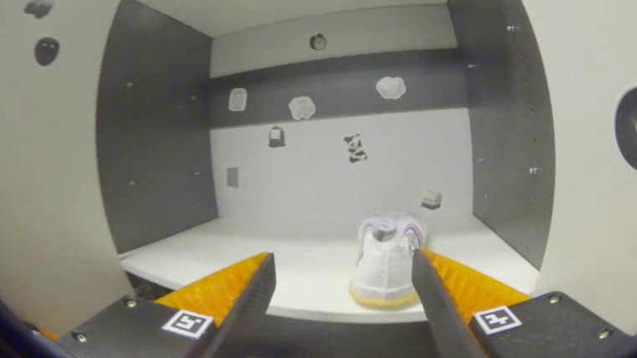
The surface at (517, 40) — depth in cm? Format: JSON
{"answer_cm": 17.3}
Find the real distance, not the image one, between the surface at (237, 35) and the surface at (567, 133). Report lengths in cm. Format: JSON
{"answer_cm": 58.2}
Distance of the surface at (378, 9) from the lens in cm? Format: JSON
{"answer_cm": 39.8}
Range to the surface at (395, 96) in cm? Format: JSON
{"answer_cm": 42.2}
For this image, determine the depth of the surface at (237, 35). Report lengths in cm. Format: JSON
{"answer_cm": 47.3}
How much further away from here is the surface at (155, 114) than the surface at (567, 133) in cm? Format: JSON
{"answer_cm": 25.5}
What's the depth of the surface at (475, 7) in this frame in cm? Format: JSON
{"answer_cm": 24.4}
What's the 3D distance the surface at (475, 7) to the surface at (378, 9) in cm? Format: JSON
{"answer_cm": 21.1}
